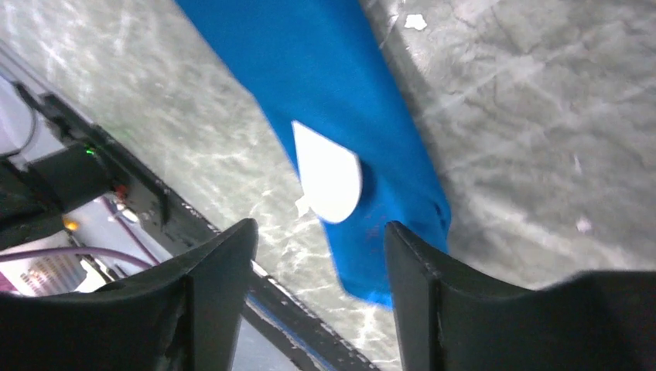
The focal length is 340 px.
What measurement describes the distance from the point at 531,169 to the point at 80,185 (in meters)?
0.402

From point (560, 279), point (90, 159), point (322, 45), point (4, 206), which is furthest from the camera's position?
point (90, 159)

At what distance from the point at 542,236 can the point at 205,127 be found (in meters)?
0.229

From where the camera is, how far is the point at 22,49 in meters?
0.366

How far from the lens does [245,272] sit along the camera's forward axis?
13.5 centimetres

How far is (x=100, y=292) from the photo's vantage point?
0.072 m

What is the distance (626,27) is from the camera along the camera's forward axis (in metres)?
0.105

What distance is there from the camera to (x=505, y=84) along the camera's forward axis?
0.131 m

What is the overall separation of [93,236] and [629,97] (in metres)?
0.738

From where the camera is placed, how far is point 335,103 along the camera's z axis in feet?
0.485

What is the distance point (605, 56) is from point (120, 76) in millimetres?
328

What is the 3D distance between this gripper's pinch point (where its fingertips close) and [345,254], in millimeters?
53

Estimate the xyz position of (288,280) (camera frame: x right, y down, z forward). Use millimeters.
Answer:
(-41, 87, 304)

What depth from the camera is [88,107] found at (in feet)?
1.151

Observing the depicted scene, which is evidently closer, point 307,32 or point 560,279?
point 307,32

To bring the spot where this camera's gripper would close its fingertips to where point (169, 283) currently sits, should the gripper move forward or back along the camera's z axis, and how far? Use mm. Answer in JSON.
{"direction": "back", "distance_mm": 71}

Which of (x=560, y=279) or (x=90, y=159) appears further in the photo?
(x=90, y=159)

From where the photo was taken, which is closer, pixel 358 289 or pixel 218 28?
pixel 218 28

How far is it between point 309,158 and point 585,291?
14.8cm

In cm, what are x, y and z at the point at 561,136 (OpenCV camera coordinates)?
(8.9, -1.9, 13.0)

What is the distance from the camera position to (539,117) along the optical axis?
13.0cm

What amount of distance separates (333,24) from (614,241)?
0.147 metres

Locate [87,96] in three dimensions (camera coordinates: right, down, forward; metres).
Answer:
(-0.251, -0.089, 0.338)

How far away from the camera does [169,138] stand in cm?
29.3

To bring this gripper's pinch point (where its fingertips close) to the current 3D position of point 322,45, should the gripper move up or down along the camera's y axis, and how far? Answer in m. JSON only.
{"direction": "up", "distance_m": 0.077}

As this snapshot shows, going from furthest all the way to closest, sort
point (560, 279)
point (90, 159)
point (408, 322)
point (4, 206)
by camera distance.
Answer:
point (90, 159) → point (4, 206) → point (560, 279) → point (408, 322)

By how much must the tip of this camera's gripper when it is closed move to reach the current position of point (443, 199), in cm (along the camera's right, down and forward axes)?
(5.6, -1.1, 0.6)
